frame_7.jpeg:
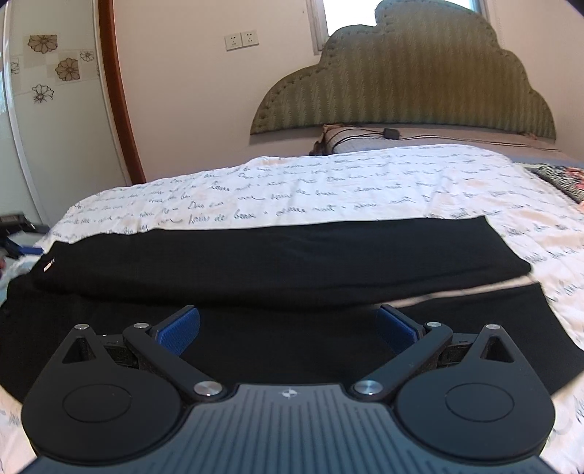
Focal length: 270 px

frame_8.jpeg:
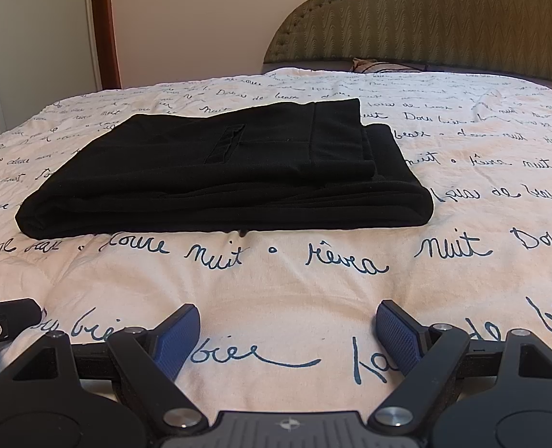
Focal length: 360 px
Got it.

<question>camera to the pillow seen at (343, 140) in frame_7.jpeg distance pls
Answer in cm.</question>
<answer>Somewhere near 104.1 centimetres.</answer>
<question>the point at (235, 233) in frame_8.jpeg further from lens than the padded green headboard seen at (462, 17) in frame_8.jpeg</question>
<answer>no</answer>
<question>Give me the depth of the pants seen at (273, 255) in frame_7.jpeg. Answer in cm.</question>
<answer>Depth: 32.6 centimetres.</answer>
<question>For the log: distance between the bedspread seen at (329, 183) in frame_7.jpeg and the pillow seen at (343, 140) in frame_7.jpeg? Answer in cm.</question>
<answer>Straight line: 63.8 centimetres.</answer>
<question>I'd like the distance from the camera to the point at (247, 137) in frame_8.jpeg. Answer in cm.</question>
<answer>Maybe 27.8 centimetres.</answer>
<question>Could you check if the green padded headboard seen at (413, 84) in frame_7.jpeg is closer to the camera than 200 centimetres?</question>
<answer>yes</answer>
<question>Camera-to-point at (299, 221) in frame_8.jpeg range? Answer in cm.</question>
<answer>The point at (299, 221) in frame_8.jpeg sits about 21.1 centimetres away.</answer>
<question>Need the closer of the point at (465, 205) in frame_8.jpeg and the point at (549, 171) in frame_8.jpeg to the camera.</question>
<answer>The point at (465, 205) in frame_8.jpeg.</answer>
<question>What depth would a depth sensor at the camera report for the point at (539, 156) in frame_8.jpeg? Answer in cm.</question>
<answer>I'd say 28.3 centimetres.</answer>
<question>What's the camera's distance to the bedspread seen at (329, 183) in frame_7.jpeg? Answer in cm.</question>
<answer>It's 50.4 centimetres away.</answer>
